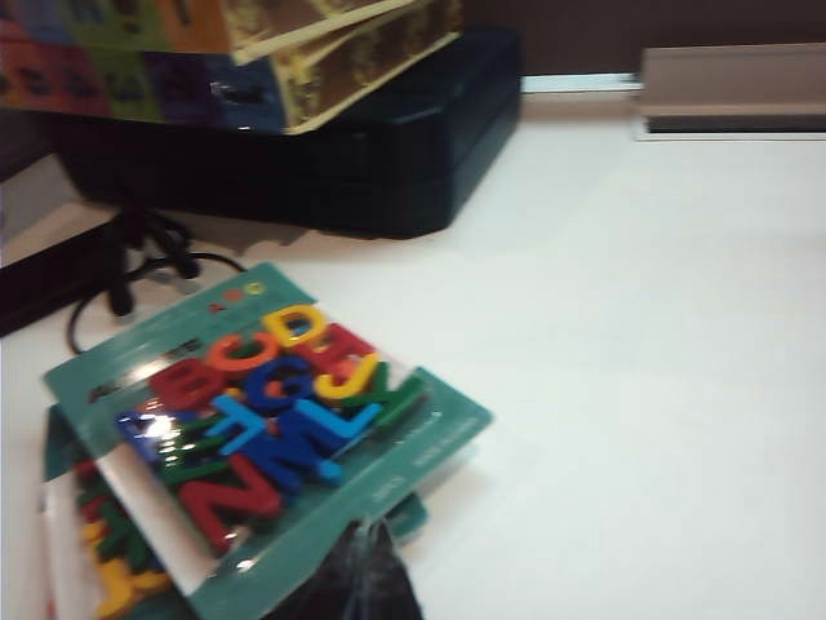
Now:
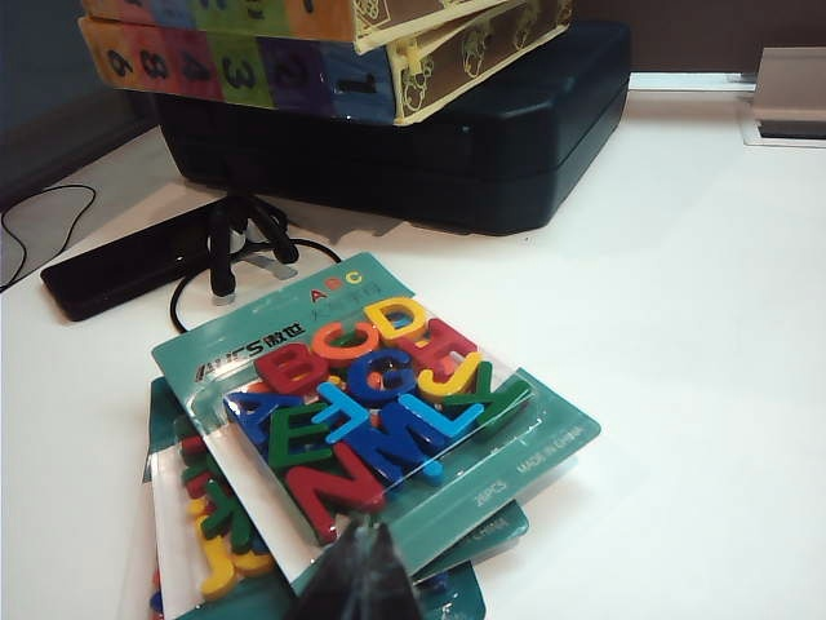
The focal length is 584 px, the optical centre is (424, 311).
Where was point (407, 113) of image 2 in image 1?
[297, 122]
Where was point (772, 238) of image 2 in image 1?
[653, 227]
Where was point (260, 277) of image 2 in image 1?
[162, 293]
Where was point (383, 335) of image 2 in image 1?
[282, 343]
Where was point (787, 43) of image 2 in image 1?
[667, 42]
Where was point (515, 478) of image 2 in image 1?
[412, 472]
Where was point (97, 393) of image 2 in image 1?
out of view
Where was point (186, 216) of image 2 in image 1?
[83, 235]
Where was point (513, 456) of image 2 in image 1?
[409, 451]
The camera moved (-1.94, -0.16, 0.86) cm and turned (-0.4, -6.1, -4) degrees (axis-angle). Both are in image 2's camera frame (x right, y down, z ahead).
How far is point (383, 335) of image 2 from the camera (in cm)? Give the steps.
Match in image 1: (282, 343)
Lens distortion: small
With the camera's turn undone = (282, 343) rotated by (0.4, 6.1, 4) degrees = (345, 331)
Disparity in x = 345 - 383 = -38 px
Pixels from centre = 345 - 424 = -79 px
Depth = (focal length * move right - pixels from centre * move ahead) / disparity = (584 * (-1.94) - (-79) * 0.86) / (-38) = (-1132.96 - (-67.94)) / (-38) = -1065.02 / (-38) = 28.0 cm
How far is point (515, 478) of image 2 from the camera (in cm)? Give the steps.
Match in image 1: (412, 472)
Lens distortion: small
With the camera's turn undone = (412, 472) rotated by (0.4, 6.1, 4) degrees = (463, 469)
Disparity in x = 463 - 515 = -52 px
Pixels from centre = 463 - 424 = 39 px
Depth = (focal length * move right - pixels from centre * move ahead) / disparity = (584 * (-1.94) - 39 * 0.86) / (-52) = (-1132.96 - 33.54) / (-52) = -1166.5 / (-52) = 22.4 cm
